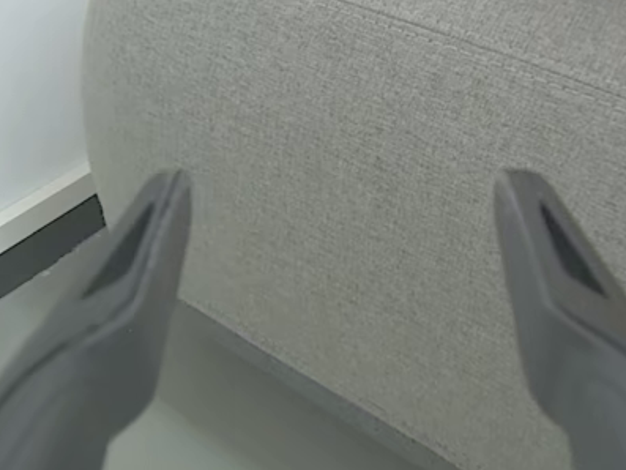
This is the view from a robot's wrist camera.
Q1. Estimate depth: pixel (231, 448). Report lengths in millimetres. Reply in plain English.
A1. Pixel (231, 448) has a depth from the camera of 528mm.

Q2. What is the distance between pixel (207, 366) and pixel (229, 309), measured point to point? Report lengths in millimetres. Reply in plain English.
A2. Measured in 3D, the distance from pixel (207, 366) to pixel (229, 309) is 138mm.

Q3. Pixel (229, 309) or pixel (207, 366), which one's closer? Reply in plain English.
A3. In the depth comparison of pixel (207, 366) and pixel (229, 309), the closer one is pixel (229, 309).

